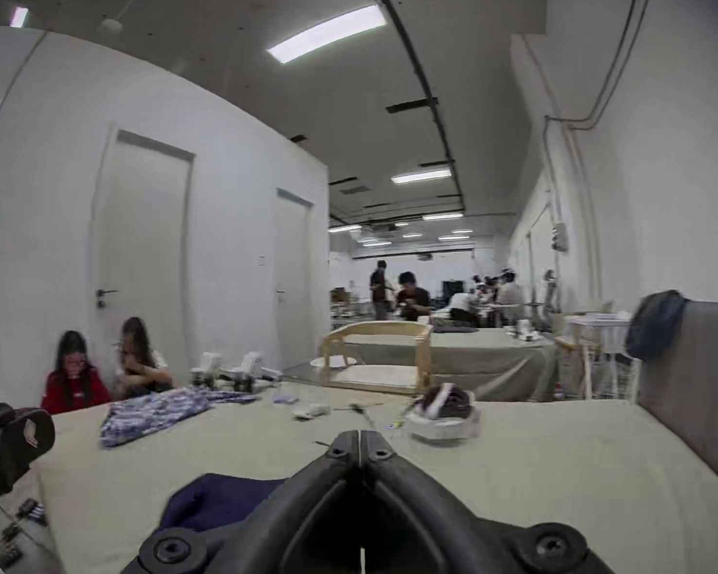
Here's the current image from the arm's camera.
Could you estimate how far pixel [519, 353] is from the camera?
(A) 175 cm (B) 108 cm
=> A
Depth check: which is nearer the camera, pixel [144, 153] or pixel [241, 410]?
(A) pixel [144, 153] (B) pixel [241, 410]
=> B
Quick one: how much further out is pixel [137, 295] than pixel [512, 463]?
(A) 57 cm (B) 27 cm (C) 255 cm (D) 120 cm
=> D
What is the Euclidean distance between pixel [241, 410] and pixel [137, 295]?
(A) 35 cm (B) 157 cm (C) 74 cm
=> B
Measure how far pixel [144, 153] and pixel [519, 353] are from each other.
(A) 339 cm (B) 52 cm (C) 181 cm (D) 97 cm
=> A
